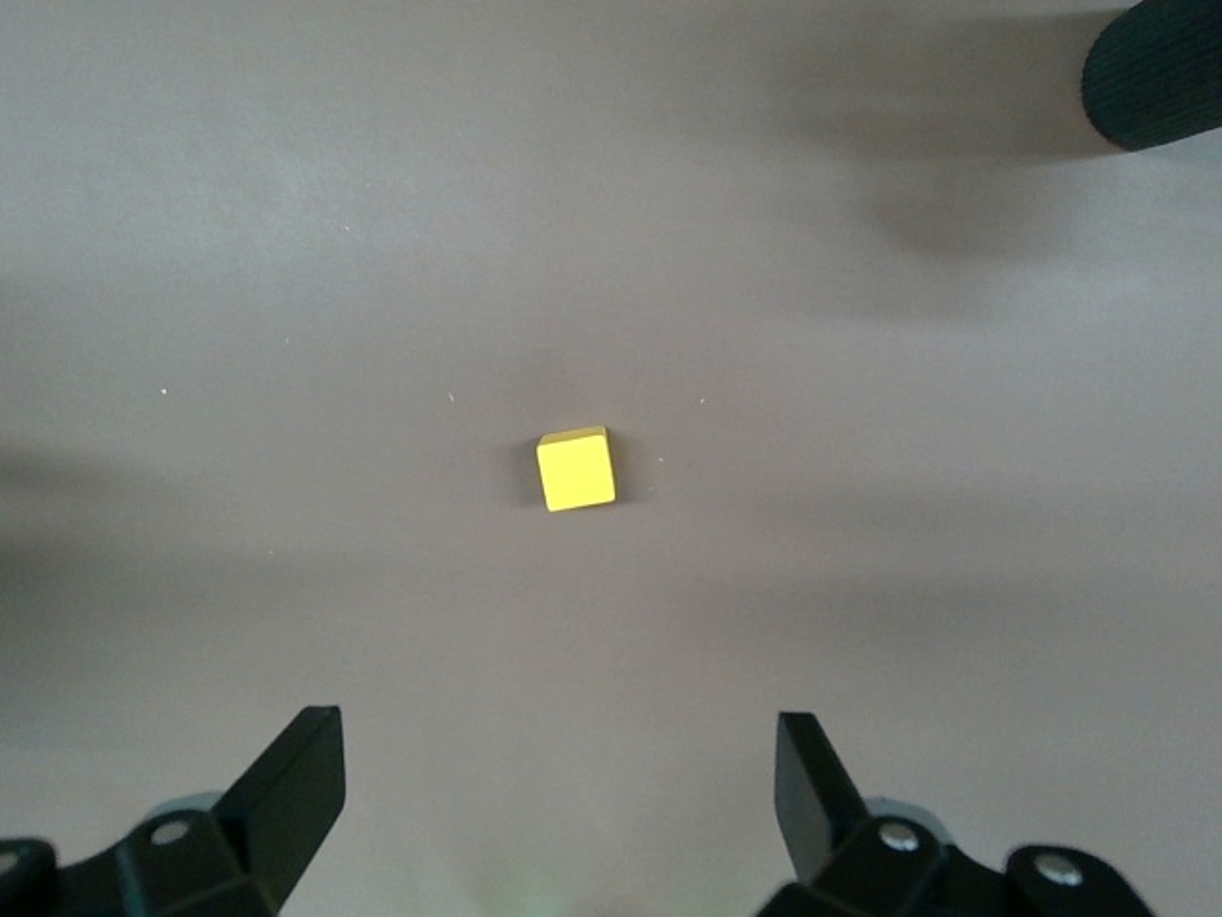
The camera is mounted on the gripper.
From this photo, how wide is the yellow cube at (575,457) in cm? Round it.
5
